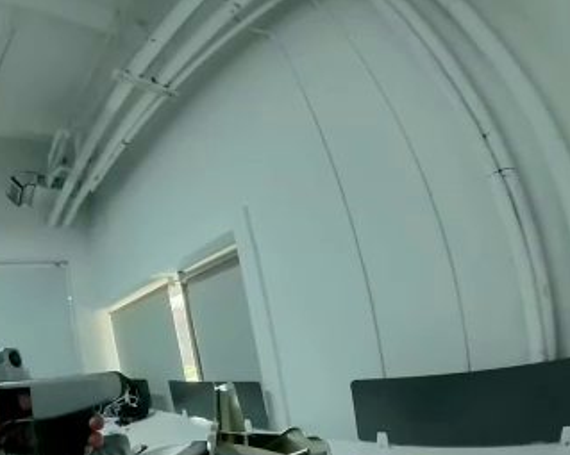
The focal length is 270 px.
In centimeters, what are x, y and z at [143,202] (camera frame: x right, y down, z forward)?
(-105.5, -23.9, 192.4)

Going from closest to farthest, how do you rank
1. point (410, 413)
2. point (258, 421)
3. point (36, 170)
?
1. point (410, 413)
2. point (258, 421)
3. point (36, 170)

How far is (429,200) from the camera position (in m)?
0.973

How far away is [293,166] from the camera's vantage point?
127.6cm

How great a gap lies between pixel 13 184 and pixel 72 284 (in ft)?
3.987

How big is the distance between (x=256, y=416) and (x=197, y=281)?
984 millimetres

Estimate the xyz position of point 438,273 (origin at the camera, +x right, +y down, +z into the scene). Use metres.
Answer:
(0.532, 0.132, 0.915)

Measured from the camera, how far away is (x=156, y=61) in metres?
1.536

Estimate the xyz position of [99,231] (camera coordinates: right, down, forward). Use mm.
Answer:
(-1870, -62, 2379)

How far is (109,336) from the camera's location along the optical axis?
7.394 ft

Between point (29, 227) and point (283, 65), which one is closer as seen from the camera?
point (283, 65)

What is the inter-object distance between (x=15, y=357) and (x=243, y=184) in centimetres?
130.8

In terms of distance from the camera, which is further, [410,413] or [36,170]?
[36,170]

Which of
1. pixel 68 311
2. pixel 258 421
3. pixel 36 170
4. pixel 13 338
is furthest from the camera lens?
pixel 36 170

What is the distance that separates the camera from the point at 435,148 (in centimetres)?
98.9

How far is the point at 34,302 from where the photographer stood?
1816 mm

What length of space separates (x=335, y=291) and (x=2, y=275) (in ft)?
9.538

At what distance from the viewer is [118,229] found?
212.6 cm

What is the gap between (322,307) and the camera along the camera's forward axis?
1100 mm

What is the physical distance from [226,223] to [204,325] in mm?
720

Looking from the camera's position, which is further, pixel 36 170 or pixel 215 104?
pixel 36 170

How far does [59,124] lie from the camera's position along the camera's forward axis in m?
2.155

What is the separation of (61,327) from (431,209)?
301.3 centimetres
